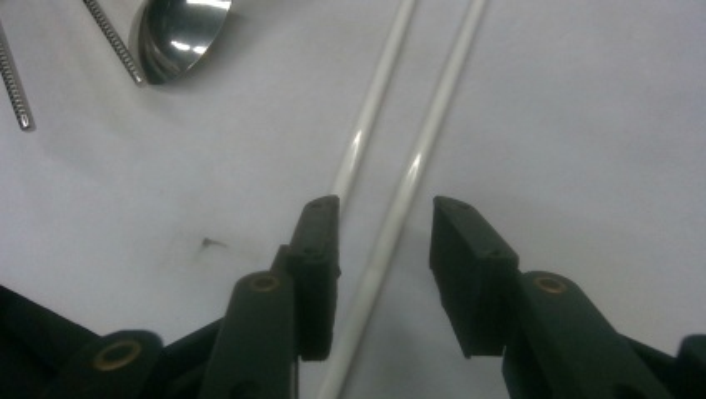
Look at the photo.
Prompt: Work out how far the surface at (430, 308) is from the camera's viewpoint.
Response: 0.125 m

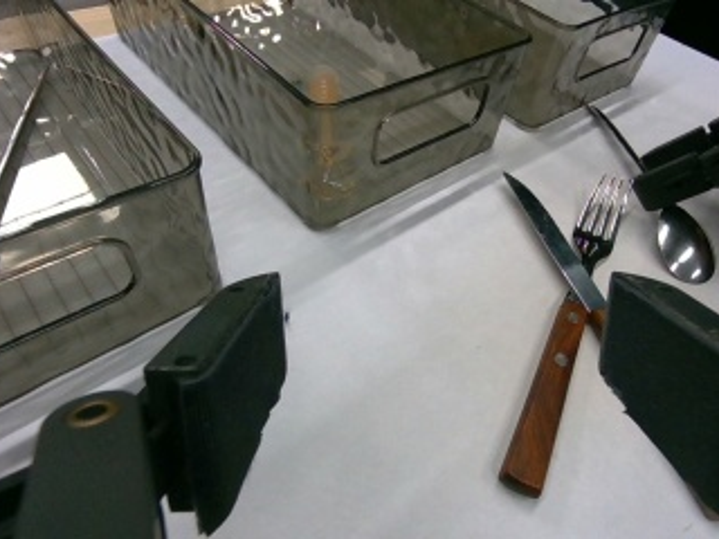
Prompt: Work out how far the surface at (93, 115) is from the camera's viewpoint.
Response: 0.300 m

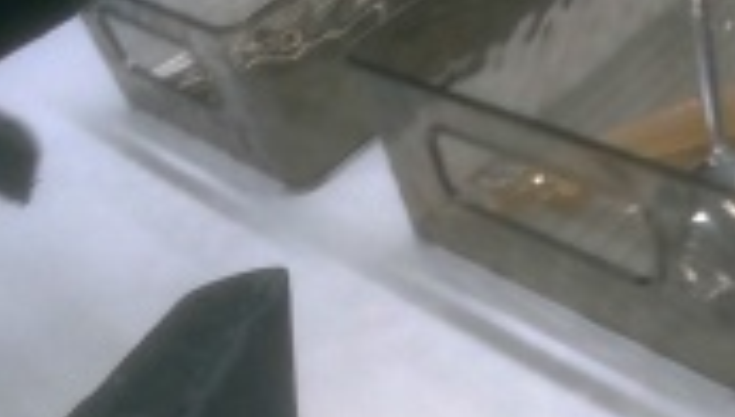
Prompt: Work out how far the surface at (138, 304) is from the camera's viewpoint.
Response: 0.357 m

